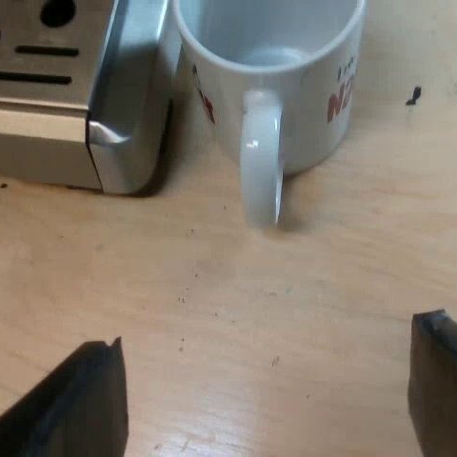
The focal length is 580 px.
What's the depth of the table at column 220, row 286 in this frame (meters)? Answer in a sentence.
The range from the camera to the table at column 220, row 286 is 0.307 meters.
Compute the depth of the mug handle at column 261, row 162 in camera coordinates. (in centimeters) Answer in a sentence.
The mug handle at column 261, row 162 sits 24.0 centimeters from the camera.
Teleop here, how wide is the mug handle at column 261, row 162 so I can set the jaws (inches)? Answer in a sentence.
Measured across, the mug handle at column 261, row 162 comes to 0.7 inches.
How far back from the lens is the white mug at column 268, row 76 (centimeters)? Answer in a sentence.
The white mug at column 268, row 76 is at a depth of 23.3 centimeters.
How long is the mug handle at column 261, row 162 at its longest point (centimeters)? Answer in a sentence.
The estimated length of the mug handle at column 261, row 162 is 6.3 centimeters.
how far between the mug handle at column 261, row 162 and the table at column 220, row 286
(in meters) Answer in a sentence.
The 3D distance between the mug handle at column 261, row 162 and the table at column 220, row 286 comes to 0.090 meters.
